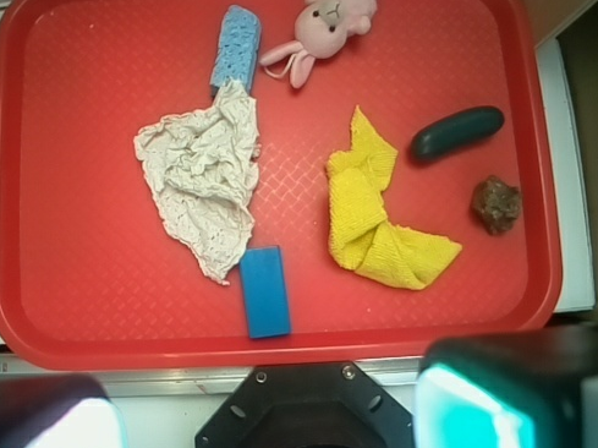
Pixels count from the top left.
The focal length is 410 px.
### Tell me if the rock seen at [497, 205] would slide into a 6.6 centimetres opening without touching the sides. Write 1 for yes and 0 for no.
1

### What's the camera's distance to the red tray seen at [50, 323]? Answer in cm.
29.5 centimetres.

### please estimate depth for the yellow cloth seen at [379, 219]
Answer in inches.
10.7 inches.

